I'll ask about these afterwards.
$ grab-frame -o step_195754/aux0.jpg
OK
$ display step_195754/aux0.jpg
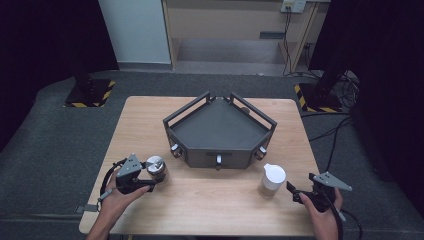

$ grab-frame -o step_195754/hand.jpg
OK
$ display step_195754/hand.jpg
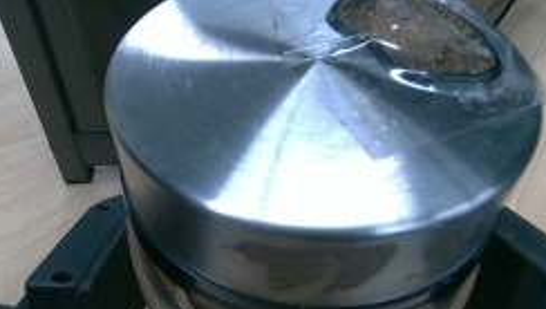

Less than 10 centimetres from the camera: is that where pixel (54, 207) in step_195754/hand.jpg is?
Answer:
No.
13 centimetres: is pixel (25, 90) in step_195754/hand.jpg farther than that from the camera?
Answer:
Yes.
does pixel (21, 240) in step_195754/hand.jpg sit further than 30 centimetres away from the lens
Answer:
No.
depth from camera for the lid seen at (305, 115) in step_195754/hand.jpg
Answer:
I'd estimate 6.0 centimetres.
